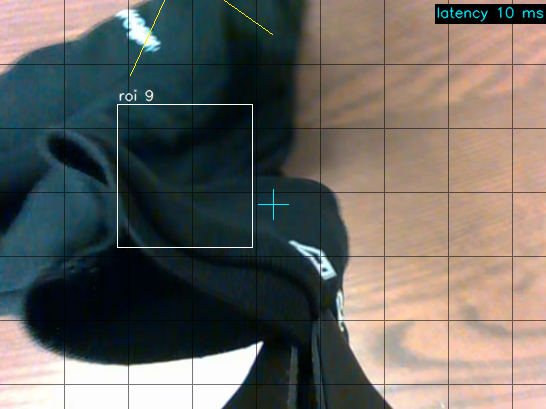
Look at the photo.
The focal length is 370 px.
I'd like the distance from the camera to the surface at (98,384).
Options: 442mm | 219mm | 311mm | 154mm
311mm
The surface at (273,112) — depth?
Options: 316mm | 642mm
316mm
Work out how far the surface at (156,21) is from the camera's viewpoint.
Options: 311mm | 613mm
311mm
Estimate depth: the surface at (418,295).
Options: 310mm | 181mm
310mm
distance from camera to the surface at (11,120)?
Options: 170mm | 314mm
314mm
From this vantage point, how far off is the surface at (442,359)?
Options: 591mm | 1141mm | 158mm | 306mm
306mm
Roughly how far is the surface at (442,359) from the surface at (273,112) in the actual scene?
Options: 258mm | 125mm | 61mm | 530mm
258mm
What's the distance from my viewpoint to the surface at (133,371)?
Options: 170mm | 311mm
311mm
